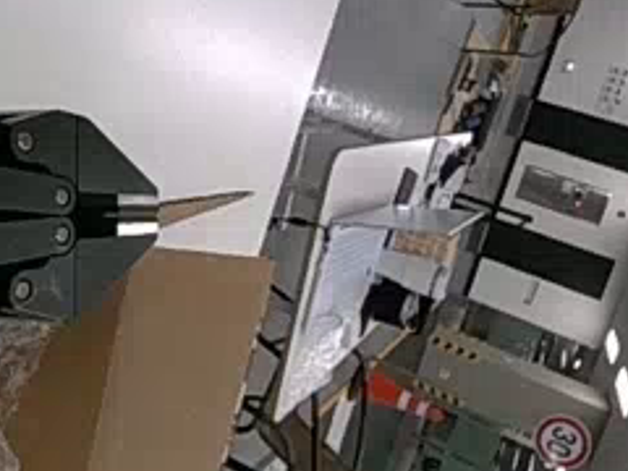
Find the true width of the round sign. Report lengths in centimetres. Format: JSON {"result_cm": 42}
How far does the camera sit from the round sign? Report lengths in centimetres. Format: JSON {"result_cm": 461}
